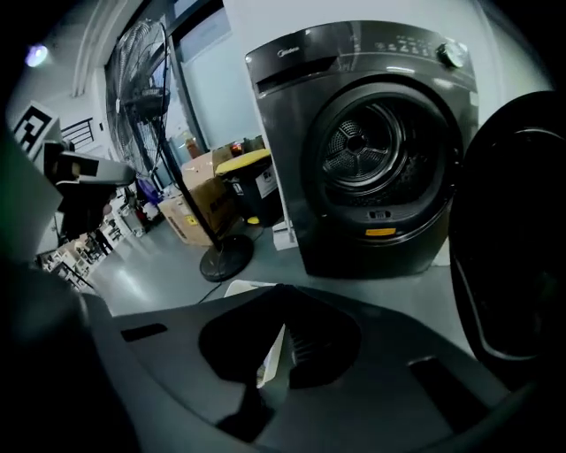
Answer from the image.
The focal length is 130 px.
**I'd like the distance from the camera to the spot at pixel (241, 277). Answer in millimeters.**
The depth is 741 mm.

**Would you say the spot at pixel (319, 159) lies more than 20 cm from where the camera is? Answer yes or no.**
yes

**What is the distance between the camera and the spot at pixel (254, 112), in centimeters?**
Roughly 113.2 cm.

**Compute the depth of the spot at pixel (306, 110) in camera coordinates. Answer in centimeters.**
Looks like 23.9 cm.

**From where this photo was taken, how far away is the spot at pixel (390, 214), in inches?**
Roughly 14.8 in from the viewpoint.

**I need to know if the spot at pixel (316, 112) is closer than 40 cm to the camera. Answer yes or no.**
yes

